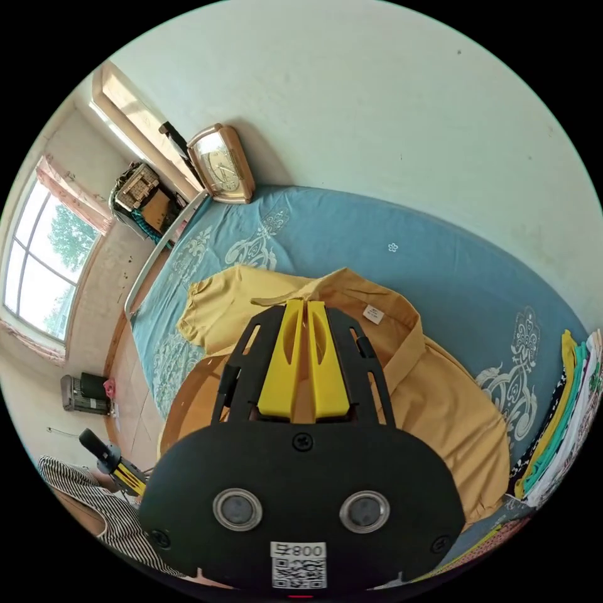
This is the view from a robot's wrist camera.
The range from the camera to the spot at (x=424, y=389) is 28.3 centimeters.
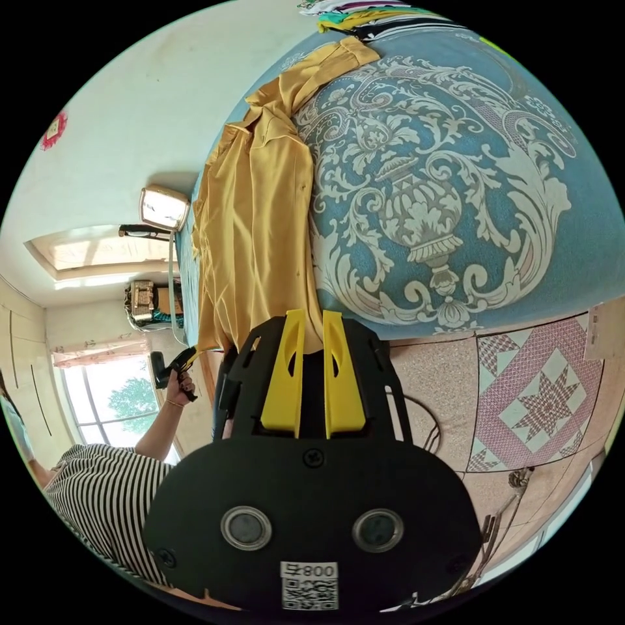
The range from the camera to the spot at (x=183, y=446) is 267.6 centimeters.
